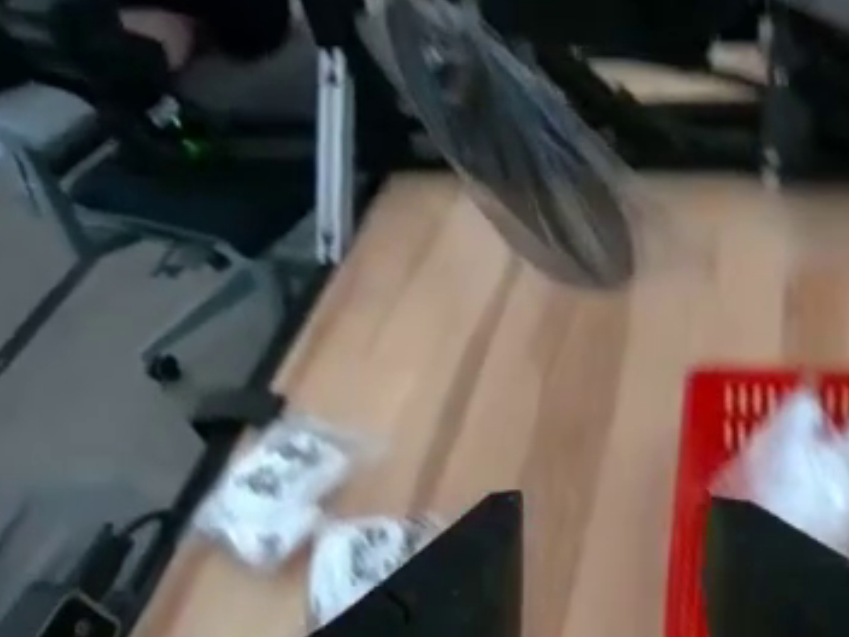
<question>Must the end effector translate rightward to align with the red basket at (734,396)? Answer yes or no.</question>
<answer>yes</answer>
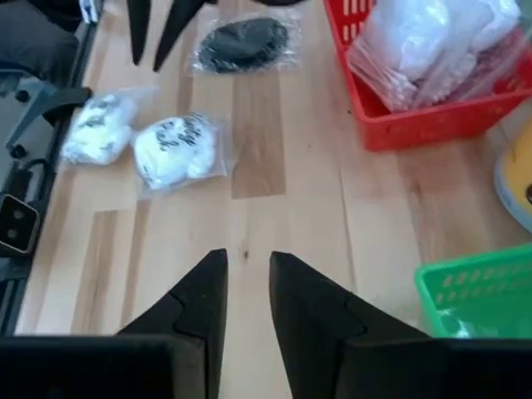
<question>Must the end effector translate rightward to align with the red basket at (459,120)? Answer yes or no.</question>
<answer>yes</answer>
